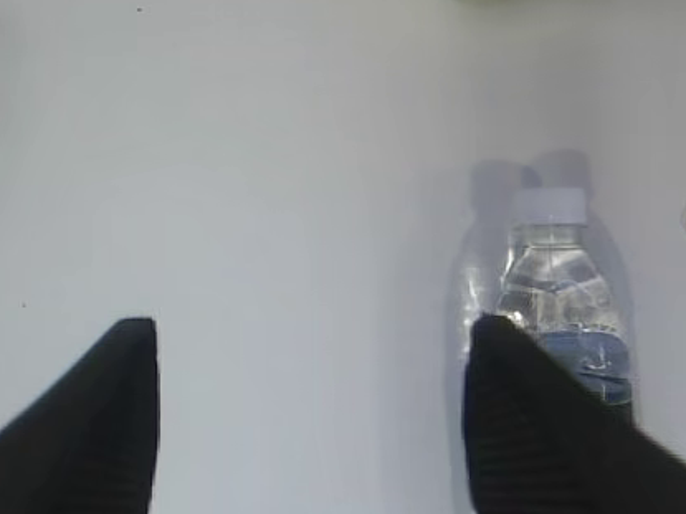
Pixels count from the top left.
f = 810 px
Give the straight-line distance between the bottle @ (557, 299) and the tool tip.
27.4 centimeters

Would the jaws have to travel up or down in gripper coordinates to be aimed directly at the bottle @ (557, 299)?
down

